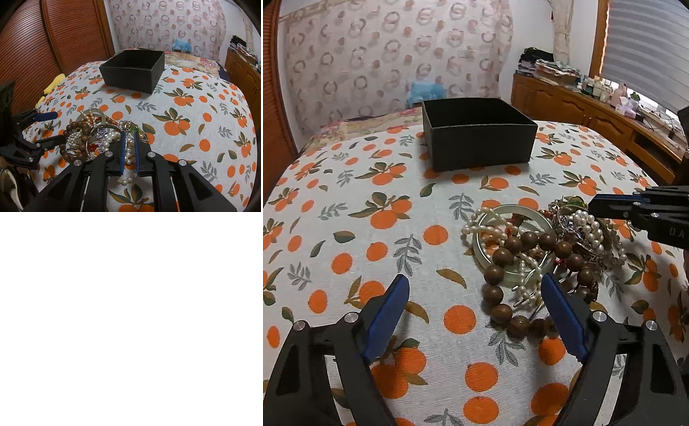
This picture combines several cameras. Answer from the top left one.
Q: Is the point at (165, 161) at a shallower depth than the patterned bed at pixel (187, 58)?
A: Yes.
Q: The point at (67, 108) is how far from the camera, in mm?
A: Approximately 226 mm.
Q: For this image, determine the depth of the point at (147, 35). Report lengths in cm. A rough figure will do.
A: 159 cm.
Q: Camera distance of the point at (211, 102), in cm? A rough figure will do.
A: Looks like 16 cm.
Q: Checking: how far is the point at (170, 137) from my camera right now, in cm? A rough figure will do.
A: 14 cm or so.
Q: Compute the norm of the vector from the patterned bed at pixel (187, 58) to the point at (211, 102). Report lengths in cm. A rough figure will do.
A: Roughly 113 cm in a straight line.
